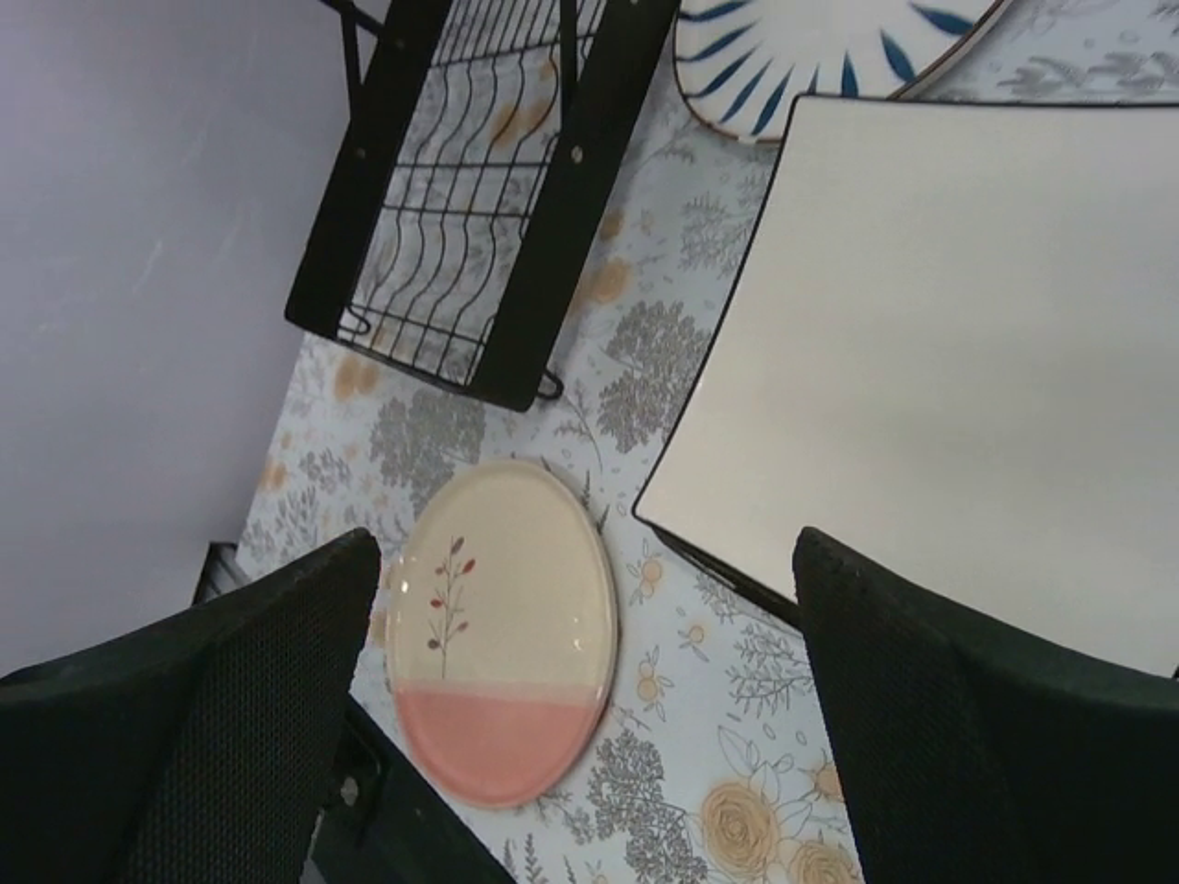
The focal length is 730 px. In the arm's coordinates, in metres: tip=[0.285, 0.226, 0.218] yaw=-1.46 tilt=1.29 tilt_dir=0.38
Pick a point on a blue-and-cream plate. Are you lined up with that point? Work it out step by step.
Blue-and-cream plate: at (747, 54)
Going straight down, the gripper lands at: (930, 608)
Offset right in the image ≈ -0.049 m
Offset up in the image ≈ 0.302 m
Image right, in the arm's axes = (cos(yaw), sin(yaw)) = (cos(-1.46), sin(-1.46)) = (0.111, -0.994)
Image up, in the arm's axes = (-sin(yaw), cos(yaw)) = (0.994, 0.111)
Move = offset right · image right + offset up · image up = -0.049 · (0.111, -0.994) + 0.302 · (0.994, 0.111) = (0.295, 0.082) m
Target = tip + move = (0.285, 0.226) + (0.295, 0.082) = (0.580, 0.308) m
Distance to move = √(0.295² + 0.082²) = 0.306 m
Lined up (within 0.02 m)? 0.306 ≥ 0.02, so no
